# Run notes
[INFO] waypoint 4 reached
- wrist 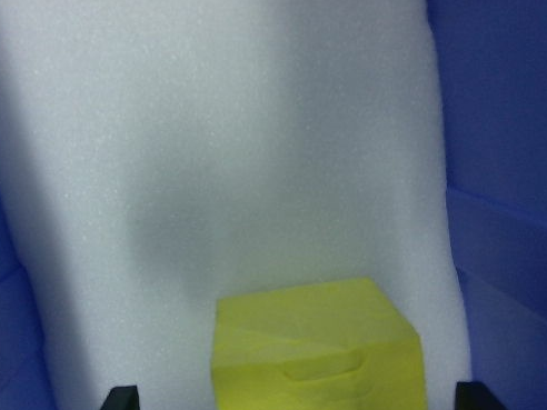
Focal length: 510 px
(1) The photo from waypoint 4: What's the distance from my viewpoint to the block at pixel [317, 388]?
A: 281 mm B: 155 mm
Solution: B
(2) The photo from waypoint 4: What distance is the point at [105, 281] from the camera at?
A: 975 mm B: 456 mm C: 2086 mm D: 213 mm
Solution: D
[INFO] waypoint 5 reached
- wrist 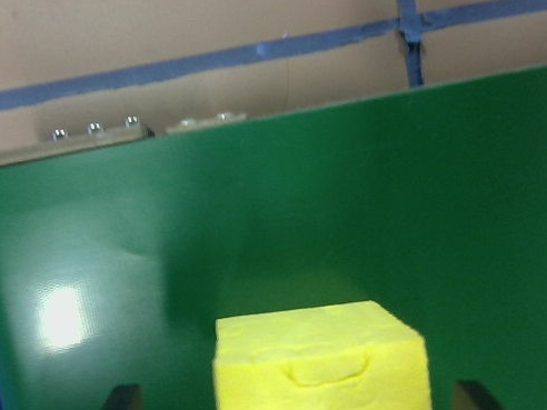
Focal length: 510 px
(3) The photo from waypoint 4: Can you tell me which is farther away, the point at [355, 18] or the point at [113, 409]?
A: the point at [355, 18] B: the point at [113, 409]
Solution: A
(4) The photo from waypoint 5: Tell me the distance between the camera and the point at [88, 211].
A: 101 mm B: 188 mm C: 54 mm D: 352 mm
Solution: B
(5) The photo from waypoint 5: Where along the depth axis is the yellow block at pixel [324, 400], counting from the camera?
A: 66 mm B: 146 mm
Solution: B
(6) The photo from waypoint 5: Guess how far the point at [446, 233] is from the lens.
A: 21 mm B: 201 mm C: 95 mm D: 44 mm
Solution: B
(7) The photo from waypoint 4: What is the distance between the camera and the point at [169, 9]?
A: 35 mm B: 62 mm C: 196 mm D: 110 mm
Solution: C
